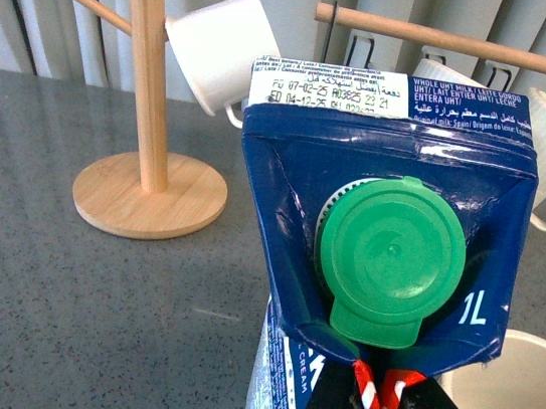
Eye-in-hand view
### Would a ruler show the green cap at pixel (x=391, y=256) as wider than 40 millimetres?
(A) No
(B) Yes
(A) No

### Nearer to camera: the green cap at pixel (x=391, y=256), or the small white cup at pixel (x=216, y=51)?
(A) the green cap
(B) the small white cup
(A) the green cap

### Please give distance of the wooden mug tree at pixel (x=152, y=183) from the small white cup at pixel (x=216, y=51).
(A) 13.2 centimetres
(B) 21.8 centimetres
(A) 13.2 centimetres

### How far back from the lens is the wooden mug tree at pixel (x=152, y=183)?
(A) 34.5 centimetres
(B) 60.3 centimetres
(A) 34.5 centimetres

